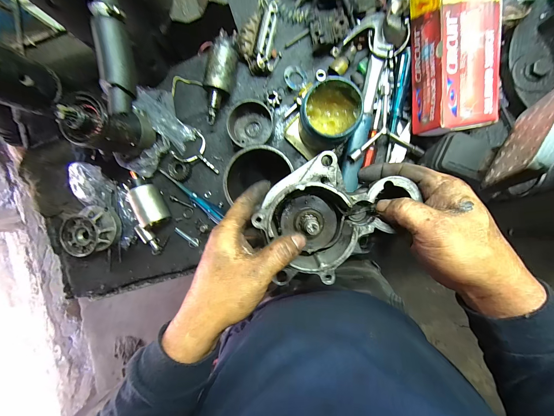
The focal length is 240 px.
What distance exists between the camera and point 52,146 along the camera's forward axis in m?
0.49

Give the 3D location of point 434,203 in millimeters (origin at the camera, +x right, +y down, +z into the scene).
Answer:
(137, -4, 209)

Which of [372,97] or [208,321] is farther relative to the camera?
[372,97]

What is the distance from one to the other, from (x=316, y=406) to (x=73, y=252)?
530mm

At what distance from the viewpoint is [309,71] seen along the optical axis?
44.4 cm

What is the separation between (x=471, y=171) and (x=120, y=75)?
0.43 m

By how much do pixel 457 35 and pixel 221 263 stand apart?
43.8cm

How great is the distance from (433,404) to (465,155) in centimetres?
30.3

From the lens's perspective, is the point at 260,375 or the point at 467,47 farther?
the point at 467,47

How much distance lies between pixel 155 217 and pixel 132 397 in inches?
11.87

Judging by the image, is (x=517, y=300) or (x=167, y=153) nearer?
(x=517, y=300)

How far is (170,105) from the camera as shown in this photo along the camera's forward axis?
0.44 metres

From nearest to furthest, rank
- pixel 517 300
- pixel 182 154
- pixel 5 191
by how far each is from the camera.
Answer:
pixel 517 300 < pixel 182 154 < pixel 5 191

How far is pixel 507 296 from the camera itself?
0.18 m

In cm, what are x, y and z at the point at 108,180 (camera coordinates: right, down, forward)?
(-33.9, -5.5, 48.3)

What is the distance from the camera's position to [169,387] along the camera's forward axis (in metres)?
0.20

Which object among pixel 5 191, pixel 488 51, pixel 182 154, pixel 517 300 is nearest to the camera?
pixel 517 300

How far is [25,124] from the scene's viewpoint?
0.51m

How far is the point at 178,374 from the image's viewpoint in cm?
20.4

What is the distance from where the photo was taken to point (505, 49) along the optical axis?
0.39 metres

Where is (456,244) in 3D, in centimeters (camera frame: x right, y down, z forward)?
(13.5, 2.7, 18.1)

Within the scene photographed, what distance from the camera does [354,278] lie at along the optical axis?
1.674 ft

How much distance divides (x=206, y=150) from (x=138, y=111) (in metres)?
0.15
